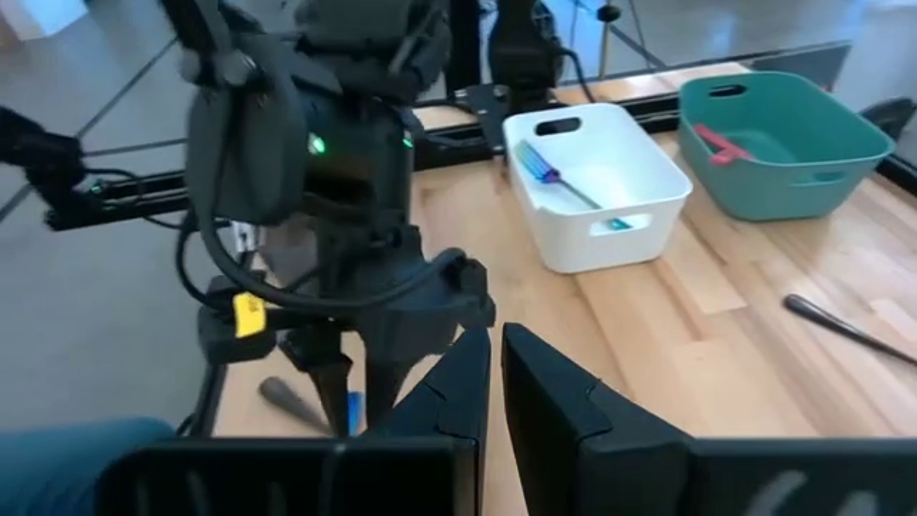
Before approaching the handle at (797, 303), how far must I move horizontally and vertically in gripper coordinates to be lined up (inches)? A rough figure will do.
11 in to the right, then 5 in down

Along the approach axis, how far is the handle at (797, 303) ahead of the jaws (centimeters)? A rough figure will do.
about 27 cm

